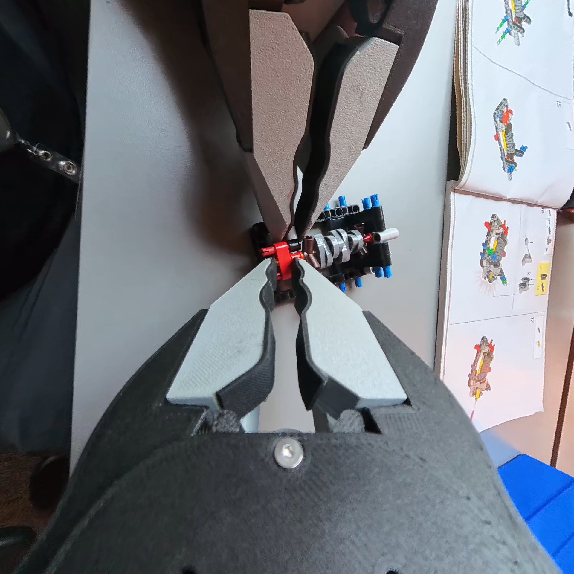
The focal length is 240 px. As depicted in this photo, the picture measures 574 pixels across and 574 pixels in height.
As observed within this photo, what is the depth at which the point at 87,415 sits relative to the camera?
140 millimetres

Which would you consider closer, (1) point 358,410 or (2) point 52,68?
(1) point 358,410

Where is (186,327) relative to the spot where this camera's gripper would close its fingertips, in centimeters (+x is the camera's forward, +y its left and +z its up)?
(-6.6, 3.6, -2.9)

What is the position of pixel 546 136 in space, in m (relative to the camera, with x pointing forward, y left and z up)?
(0.267, -0.288, 0.167)

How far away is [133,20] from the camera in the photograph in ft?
0.431

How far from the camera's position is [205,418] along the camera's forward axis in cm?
6.0

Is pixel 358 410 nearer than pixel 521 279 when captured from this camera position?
Yes

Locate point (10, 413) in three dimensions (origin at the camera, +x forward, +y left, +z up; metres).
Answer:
(0.204, 0.234, -0.107)

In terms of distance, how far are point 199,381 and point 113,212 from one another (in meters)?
0.121

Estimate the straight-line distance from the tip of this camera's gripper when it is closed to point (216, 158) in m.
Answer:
0.081

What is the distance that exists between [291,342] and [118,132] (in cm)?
16.8

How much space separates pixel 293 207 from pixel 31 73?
0.183 metres

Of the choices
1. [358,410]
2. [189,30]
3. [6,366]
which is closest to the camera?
[358,410]

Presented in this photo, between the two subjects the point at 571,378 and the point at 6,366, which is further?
the point at 571,378

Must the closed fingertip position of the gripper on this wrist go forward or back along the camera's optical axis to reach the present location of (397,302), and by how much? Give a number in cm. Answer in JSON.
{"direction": "forward", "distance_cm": 6.8}

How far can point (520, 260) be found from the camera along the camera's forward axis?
0.278 metres

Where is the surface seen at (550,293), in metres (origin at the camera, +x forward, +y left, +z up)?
(0.317, -0.347, -0.008)

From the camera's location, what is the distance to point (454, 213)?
231 mm

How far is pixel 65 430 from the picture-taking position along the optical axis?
22.5cm

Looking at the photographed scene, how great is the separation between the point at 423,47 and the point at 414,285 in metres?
0.204

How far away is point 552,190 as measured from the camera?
27.1 centimetres

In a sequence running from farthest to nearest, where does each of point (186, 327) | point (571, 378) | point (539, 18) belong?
1. point (571, 378)
2. point (539, 18)
3. point (186, 327)

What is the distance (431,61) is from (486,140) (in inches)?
3.42

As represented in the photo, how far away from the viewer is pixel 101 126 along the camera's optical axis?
131 mm

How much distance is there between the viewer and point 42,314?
0.662 feet

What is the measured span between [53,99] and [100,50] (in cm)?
6.1

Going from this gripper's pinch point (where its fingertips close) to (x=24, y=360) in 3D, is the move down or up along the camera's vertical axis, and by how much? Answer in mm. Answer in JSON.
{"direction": "down", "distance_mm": 76}
